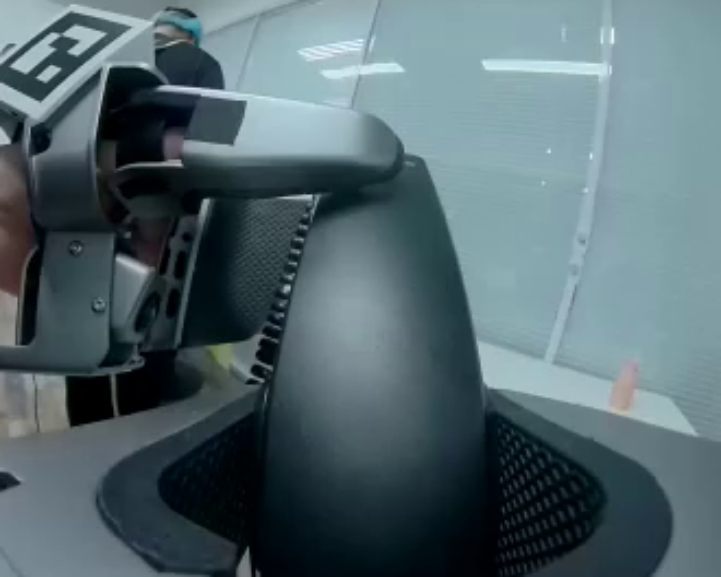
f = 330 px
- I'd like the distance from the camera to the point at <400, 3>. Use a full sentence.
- The point at <400, 3> sits 120.6 cm from the camera.
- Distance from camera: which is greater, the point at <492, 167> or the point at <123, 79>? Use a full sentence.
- Ranking the point at <492, 167> and the point at <123, 79> by depth, the farther comes out as the point at <492, 167>.
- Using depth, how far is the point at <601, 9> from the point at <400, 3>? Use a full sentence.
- The 3D distance between the point at <601, 9> and the point at <400, 3> comes to 91.7 cm.
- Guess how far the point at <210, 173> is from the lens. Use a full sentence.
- Seen from the camera, the point at <210, 173> lies at a depth of 10.4 cm.
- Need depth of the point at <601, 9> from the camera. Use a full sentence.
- The point at <601, 9> is at a depth of 76.1 cm.
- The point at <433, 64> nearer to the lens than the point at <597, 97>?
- no
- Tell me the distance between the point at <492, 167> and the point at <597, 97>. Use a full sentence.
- The point at <492, 167> and the point at <597, 97> are 45.4 cm apart.
